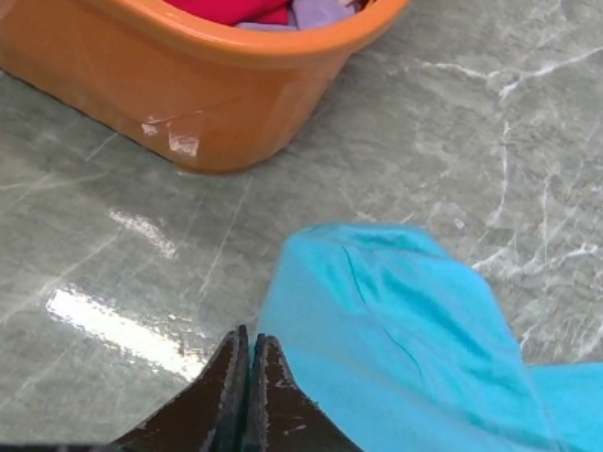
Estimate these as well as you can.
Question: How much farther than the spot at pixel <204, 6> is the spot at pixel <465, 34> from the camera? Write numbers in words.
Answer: fifteen centimetres

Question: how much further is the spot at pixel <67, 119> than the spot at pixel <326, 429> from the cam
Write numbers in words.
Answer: twenty-eight centimetres

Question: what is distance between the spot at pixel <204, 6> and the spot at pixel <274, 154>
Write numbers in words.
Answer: eleven centimetres

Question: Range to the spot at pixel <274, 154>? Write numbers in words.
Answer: thirty-nine centimetres

